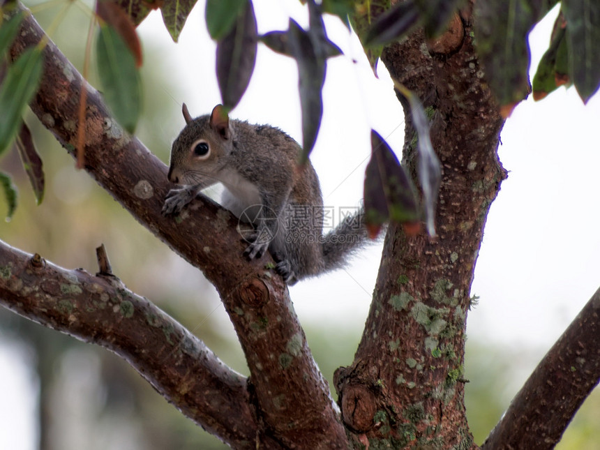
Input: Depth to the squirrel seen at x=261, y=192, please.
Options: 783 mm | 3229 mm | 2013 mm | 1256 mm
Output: 783 mm
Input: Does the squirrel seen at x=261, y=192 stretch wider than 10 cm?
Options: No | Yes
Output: No
